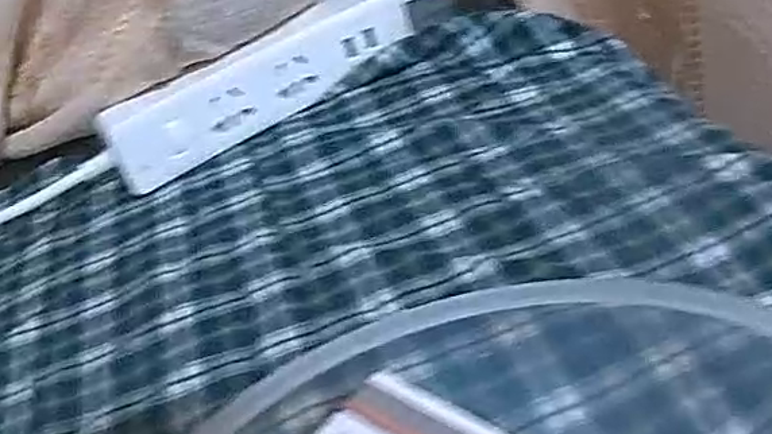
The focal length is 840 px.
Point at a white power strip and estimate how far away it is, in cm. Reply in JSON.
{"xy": [158, 136], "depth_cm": 41.9}
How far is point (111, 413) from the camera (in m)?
0.295
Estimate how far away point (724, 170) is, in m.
0.308
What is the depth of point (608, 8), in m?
0.529
